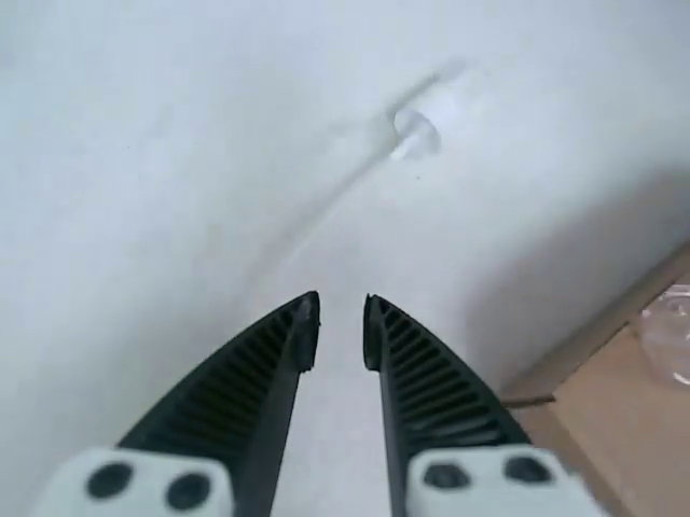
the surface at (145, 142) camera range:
21.2 centimetres
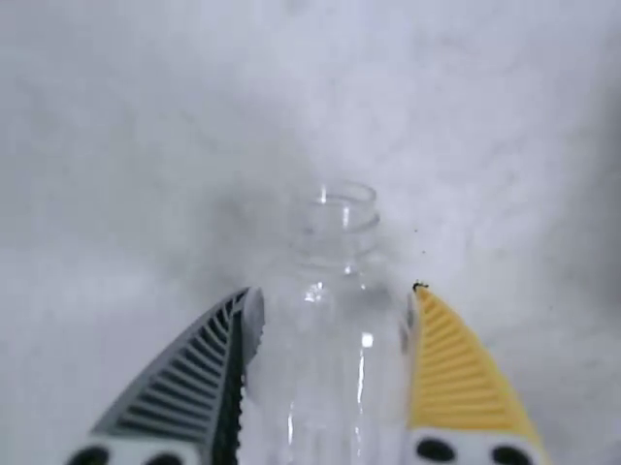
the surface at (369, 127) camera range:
12.2 centimetres
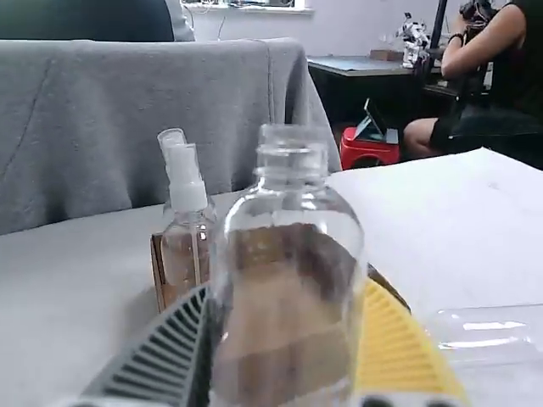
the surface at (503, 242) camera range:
41.5 centimetres
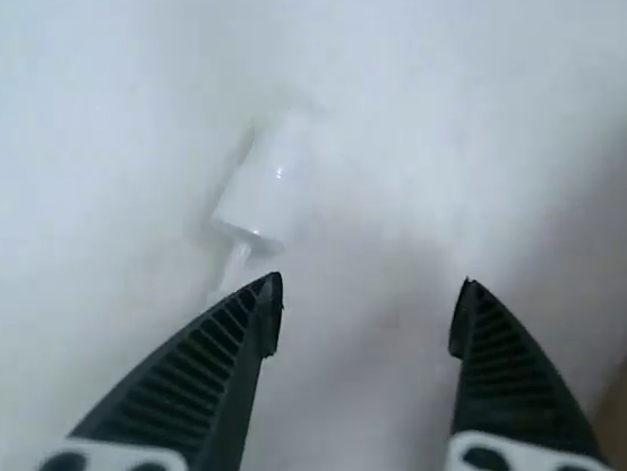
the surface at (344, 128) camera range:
17.8 centimetres
